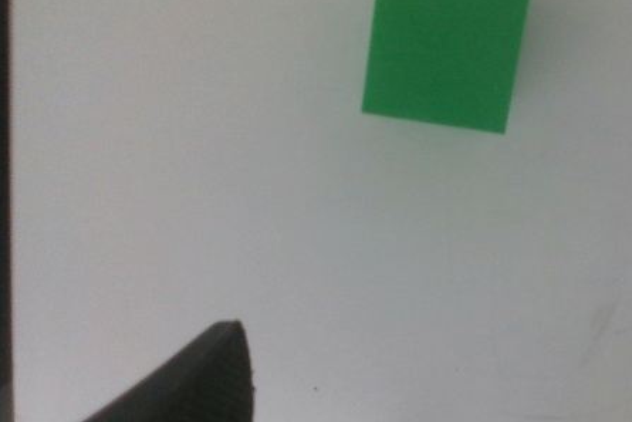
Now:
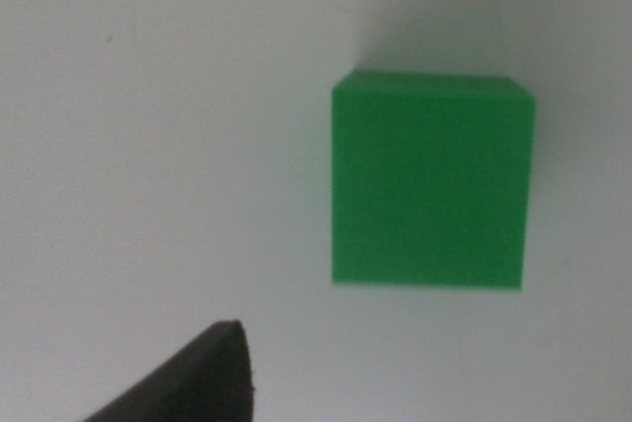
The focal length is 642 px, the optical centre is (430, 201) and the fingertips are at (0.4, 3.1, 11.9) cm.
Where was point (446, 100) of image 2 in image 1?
out of view
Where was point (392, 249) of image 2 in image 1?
[410, 91]
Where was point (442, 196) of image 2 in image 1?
[452, 53]
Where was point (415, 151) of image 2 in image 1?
[436, 15]
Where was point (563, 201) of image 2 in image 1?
[546, 103]
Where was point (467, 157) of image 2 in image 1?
[474, 23]
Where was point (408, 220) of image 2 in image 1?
[424, 70]
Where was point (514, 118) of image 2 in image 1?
out of view
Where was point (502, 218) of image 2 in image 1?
[495, 74]
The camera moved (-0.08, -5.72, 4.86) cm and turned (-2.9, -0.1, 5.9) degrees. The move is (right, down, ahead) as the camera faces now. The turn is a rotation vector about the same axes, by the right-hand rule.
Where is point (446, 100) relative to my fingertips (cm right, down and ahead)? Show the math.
Match in image 1: out of view, so can't triangulate
Estimated depth ≈ 14.9 cm
Right of the camera = (x - centre x) * depth / focal length = (446 - 430) * 14.9 / 642 = 0.4 cm
Down from the camera = (y - centre y) * depth / focal length = (100 - 201) * 14.9 / 642 = -2.3 cm
From the fingertips = (right, down, depth) - fingertips = (0.4, -2.3, 14.9) - (0.4, 3.1, 11.9) = (0.0, -5.4, 3.0) cm
If I closed now, would that point be between the fingertips? no
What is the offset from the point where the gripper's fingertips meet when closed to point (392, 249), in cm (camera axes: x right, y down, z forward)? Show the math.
Match in image 1: (410, 91)
Lens distortion: small
With the camera's turn undone = (410, 91) rotated by (2.9, 0.1, -5.9) degrees = (398, 60)
Parallax in y = 60 - 249 = -189 px
Pixels from centre = 60 - 201 = -141 px
Depth = (focal length * move down - pixels from centre * move ahead) / parallax = (642 * (-5.72) - (-141) * 4.86) / (-189) = (-3672.24 - (-685.26)) / (-189) = -2986.98 / (-189) = 15.8 cm
Right of the camera = (x - centre x) * depth / focal length = (392 - 430) * 15.8 / 642 = -0.9 cm
Down from the camera = (y - centre y) * depth / focal length = (249 - 201) * 15.8 / 642 = 1.2 cm
From the fingertips = (right, down, depth) - fingertips = (-0.9, 1.2, 15.8) - (0.4, 3.1, 11.9) = (-1.3, -1.9, 3.9) cm
If I closed now, would that point be between the fingertips? no
